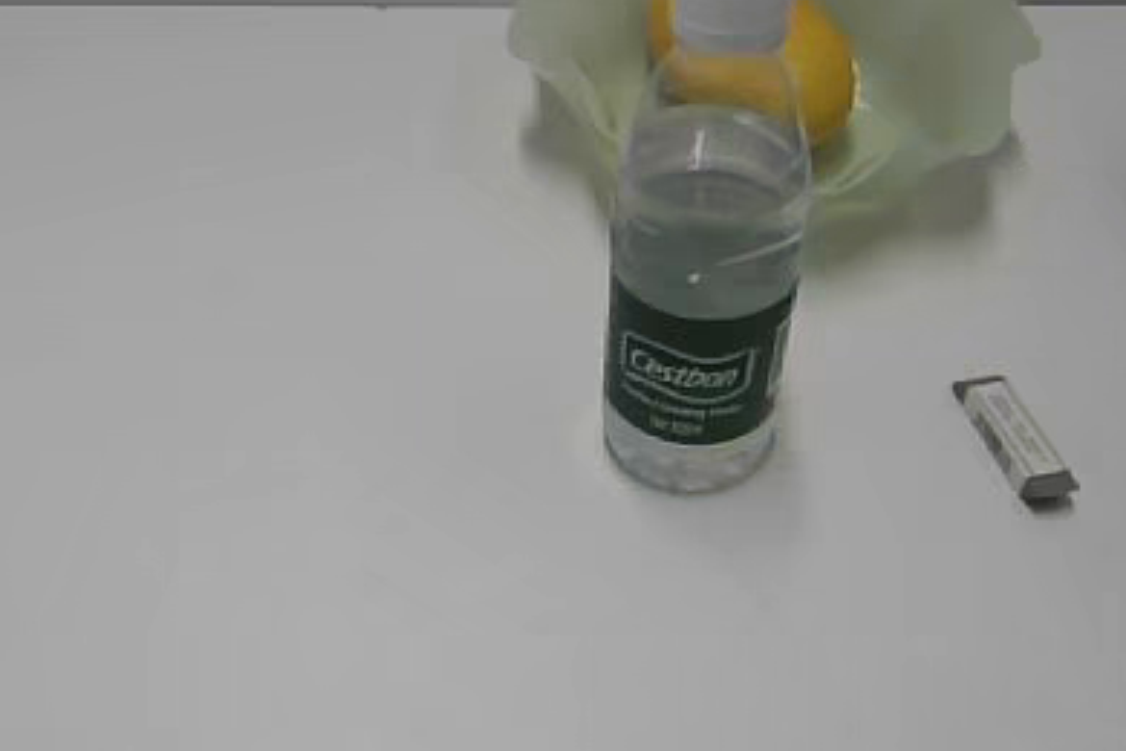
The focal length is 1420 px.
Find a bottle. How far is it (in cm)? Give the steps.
Location: (711, 200)
Edges: (615, 199), (804, 228)
Apparent size = sqrt((804 - 615)**2 + (228 - 199)**2) = 191 px
True size ~ 5.5 cm
Depth = focal length * true size / apparent size = 1420 * 5.5 / 191 = 40.9 cm
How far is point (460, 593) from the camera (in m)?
0.447
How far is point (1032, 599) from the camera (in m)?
0.449
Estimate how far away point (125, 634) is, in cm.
43.5
